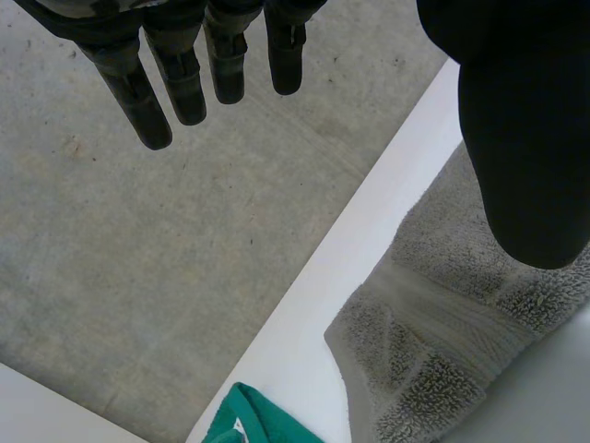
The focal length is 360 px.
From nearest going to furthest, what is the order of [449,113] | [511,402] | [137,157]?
1. [511,402]
2. [449,113]
3. [137,157]

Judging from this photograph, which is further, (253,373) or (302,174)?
(302,174)

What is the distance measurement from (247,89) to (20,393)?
56.0cm

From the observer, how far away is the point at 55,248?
1.802 feet

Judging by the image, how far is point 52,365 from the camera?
55.3 centimetres

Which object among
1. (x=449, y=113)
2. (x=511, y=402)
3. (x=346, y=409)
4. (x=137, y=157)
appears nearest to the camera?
(x=511, y=402)

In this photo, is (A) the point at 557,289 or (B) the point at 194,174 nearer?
(A) the point at 557,289

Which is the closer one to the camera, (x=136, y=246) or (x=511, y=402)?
(x=511, y=402)

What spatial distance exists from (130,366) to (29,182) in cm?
32.4

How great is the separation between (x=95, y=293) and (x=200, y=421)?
26.6 cm

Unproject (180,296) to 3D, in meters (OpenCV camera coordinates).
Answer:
(-0.189, 0.118, 0.591)

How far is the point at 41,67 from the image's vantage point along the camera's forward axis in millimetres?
538

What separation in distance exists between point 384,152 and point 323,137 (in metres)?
0.114

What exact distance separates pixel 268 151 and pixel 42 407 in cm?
50.0

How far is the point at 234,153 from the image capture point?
1.977 feet

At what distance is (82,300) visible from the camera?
560mm

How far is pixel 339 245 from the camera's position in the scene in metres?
0.539

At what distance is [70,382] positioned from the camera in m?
0.559

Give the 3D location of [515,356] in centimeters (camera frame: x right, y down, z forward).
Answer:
(11.8, 7.1, 19.2)

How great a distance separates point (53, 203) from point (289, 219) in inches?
14.41

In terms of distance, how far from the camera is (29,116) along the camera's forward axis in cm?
53.6

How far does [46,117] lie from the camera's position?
0.541 m

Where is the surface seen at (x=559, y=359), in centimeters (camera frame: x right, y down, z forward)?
(12.8, 6.5, 17.4)
